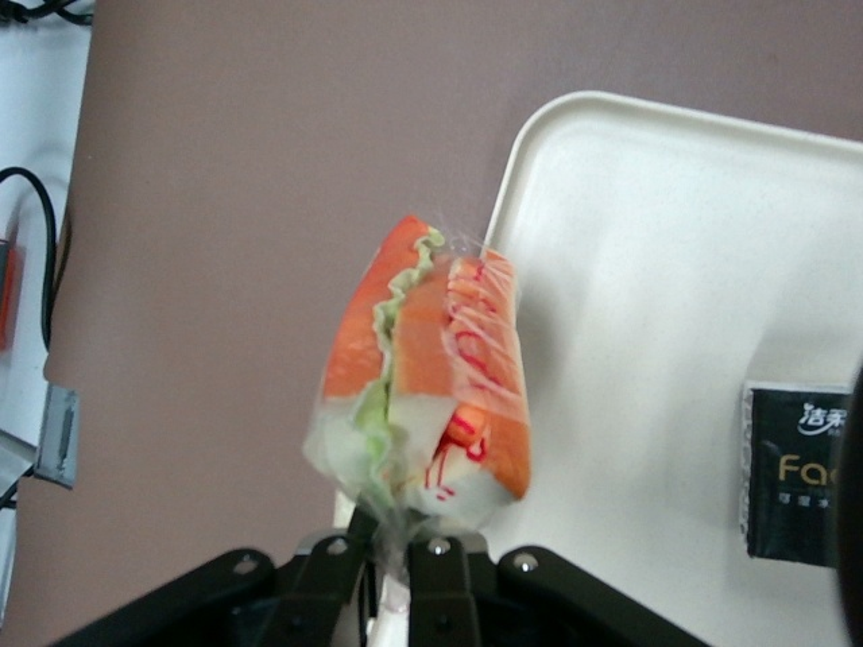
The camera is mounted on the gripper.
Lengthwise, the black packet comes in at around 7.1 cm.
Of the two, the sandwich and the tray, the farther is the tray.
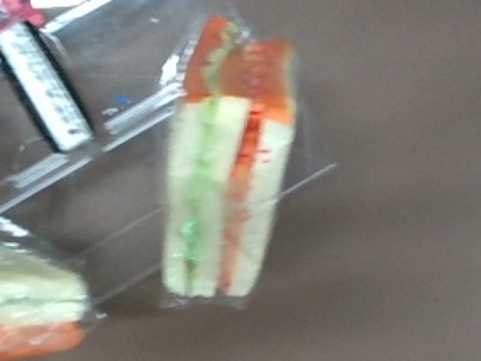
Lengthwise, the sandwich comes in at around 14.1 cm.
